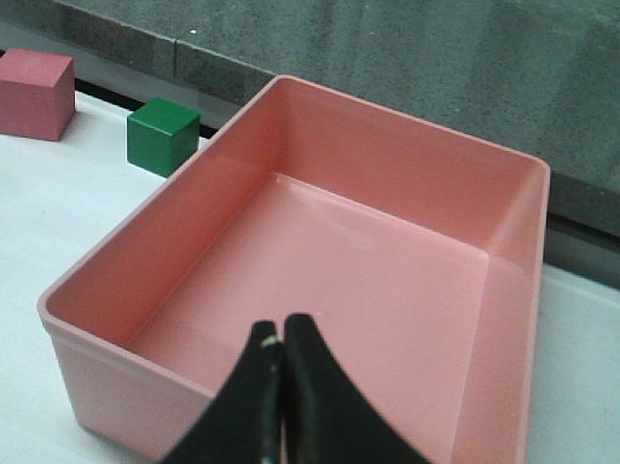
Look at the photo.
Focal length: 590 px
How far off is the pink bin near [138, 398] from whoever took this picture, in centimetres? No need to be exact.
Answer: 30 centimetres
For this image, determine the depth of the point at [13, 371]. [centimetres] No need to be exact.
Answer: 37 centimetres
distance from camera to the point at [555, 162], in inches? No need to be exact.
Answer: 20 inches
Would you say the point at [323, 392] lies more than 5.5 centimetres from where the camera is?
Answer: yes
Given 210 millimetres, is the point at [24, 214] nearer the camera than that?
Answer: no
